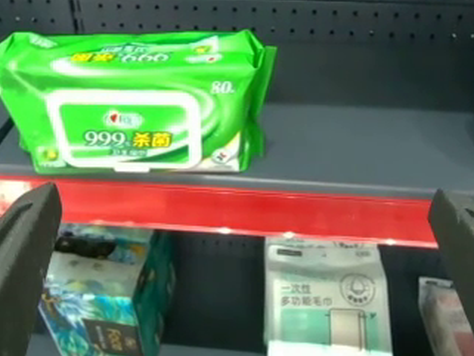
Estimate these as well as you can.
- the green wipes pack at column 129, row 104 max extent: 8 inches.
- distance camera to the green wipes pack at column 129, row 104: 14 inches.
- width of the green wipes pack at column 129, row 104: 4 inches.
